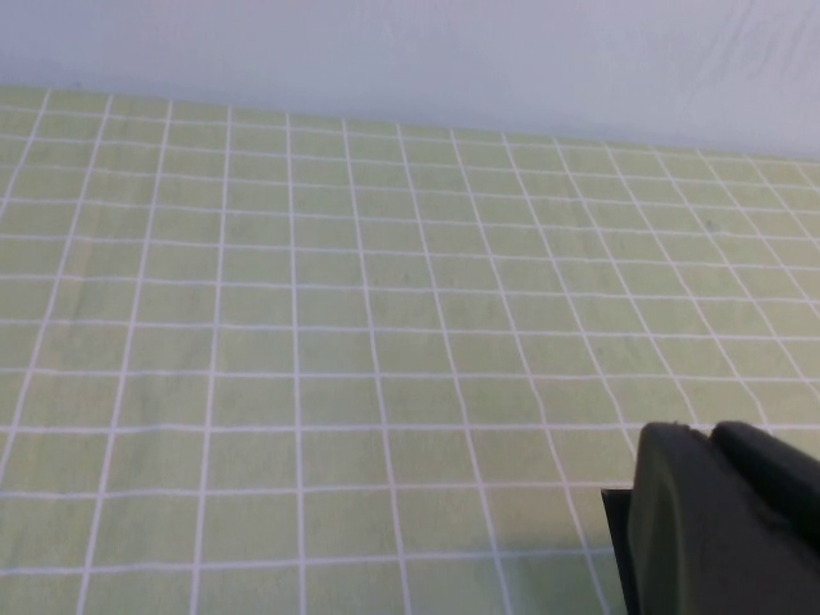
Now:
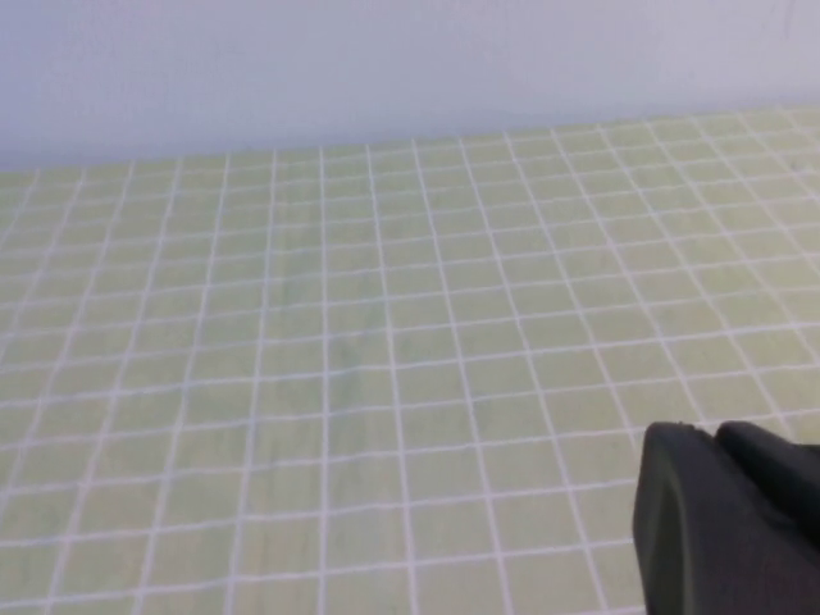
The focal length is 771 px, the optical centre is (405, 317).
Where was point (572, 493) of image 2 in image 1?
out of view
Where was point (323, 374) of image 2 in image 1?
[109, 431]
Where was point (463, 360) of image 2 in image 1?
[301, 429]
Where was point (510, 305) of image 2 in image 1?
[373, 357]
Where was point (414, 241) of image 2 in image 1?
[267, 250]
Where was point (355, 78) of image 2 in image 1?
[223, 27]
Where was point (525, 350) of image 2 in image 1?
[382, 424]
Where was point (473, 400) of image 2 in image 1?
[305, 491]
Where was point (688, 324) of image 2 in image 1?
[578, 411]
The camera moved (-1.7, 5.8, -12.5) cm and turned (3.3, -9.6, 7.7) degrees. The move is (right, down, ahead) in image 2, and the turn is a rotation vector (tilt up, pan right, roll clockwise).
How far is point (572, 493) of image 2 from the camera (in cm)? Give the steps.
Same point in image 1: out of view, so can't triangulate
Estimated depth ≈ 45.7 cm
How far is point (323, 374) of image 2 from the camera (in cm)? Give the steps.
Same point in image 1: (109, 431)
Lens distortion: small
With the camera's turn undone = (109, 431) rotated by (-3.3, 9.6, -7.7) degrees = (267, 499)
Disparity in y = 499 - 374 = 125 px
Pixels from centre = 499 - 317 = 182 px
Depth = (focal length × move down - pixels from centre × move ahead) / disparity = (771 × 5.8 - 182 × (-12.5)) / 125 = (4471.8 - (-2275)) / 125 = 6746.8 / 125 = 54.0 cm
